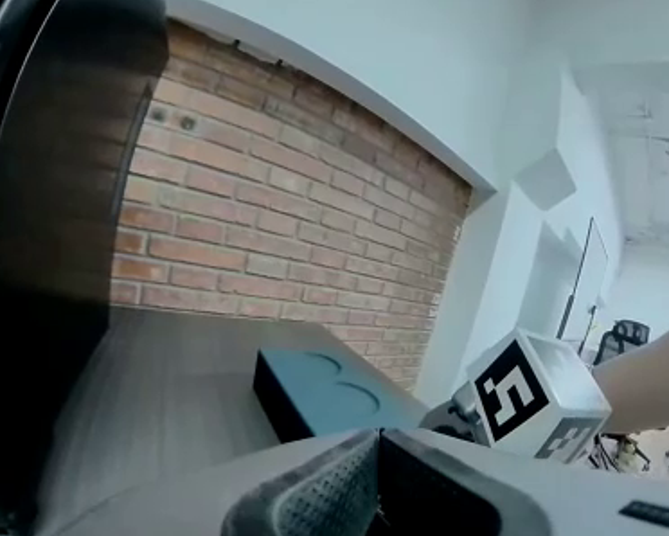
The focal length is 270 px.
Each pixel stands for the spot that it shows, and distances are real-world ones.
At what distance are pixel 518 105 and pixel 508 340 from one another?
1300 mm

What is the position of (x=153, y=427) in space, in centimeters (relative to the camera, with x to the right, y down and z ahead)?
(-22.0, 18.0, 26.7)

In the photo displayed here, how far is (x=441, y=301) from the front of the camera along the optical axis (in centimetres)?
113.2

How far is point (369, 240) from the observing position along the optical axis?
2.922 ft

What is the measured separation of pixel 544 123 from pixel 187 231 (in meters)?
1.312

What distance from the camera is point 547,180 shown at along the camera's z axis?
3.178 feet

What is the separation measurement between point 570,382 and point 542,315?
201.1 centimetres

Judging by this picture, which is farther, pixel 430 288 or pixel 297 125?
pixel 430 288

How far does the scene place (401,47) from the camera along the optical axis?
26.05 inches

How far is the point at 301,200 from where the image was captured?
2.478ft

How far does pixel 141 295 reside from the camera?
1.952 feet

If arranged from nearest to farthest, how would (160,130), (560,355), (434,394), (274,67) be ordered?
(560,355) → (160,130) → (274,67) → (434,394)

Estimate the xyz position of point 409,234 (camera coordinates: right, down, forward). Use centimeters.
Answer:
(27.2, -12.6, 97.4)

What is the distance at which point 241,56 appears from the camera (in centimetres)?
59.9

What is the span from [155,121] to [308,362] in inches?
24.43

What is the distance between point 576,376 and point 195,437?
38.1cm

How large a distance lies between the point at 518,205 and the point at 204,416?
1.285 meters

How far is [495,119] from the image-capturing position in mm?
926

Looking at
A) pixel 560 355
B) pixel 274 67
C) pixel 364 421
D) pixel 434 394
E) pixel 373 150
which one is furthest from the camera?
pixel 434 394

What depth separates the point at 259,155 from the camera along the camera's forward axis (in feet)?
2.224

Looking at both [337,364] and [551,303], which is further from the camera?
[551,303]

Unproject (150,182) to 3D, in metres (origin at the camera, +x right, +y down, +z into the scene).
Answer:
(-0.421, -0.198, 0.568)

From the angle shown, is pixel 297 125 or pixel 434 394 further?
pixel 434 394
